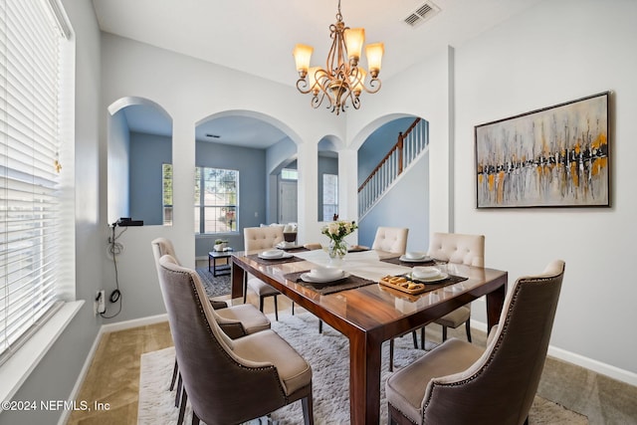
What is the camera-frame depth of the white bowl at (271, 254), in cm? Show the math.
Edges: (259, 254), (283, 254)
Actual span parallel to the image plane ≈ 19.1 cm
Apparent span = 283 - 259 = 24 px
Focal length ≈ 270 px
Distance from the camera = focal length · actual span / apparent span = 270 · 19.1 / 24 = 214.9 cm
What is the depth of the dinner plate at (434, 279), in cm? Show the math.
Edges: (409, 278), (449, 276)
Actual span parallel to the image plane ≈ 22.3 cm
Apparent span = √((449 - 409)² + (278 - 276)²) = 40 px
Distance from the camera = focal length · actual span / apparent span = 270 · 22.3 / 40 = 150.5 cm
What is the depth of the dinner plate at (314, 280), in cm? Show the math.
Edges: (299, 277), (348, 277)
Actual span parallel to the image plane ≈ 26.8 cm
Apparent span = 348 - 299 = 49 px
Distance from the camera = focal length · actual span / apparent span = 270 · 26.8 / 49 = 147.7 cm
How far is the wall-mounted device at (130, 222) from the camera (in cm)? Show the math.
Edges: (112, 223), (143, 223)
Actual span parallel to the image plane ≈ 31.1 cm
Apparent span = 143 - 112 = 31 px
Distance from the camera = focal length · actual span / apparent span = 270 · 31.1 / 31 = 270.9 cm
